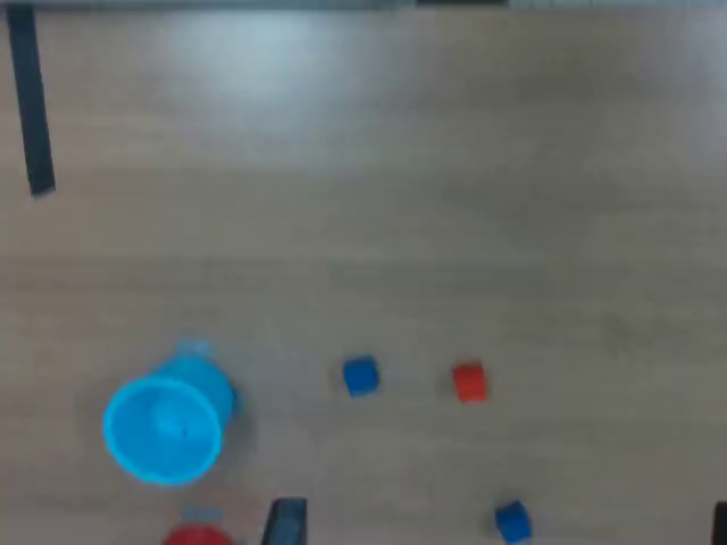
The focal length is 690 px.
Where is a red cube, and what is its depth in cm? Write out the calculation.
Position in the image: (470, 383)
Opposite edges: (466, 362), (473, 401)
Size in pixels = sqrt((473 - 466)^2 + (401 - 362)^2) = 40 px
True size ≈ 3.7 cm
Distance from the camera = focal length * true size / size in pixels = 690 * 3.7 / 40 = 63.8 cm
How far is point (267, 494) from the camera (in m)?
0.679
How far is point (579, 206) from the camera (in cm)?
57.9
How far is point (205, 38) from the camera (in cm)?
56.3
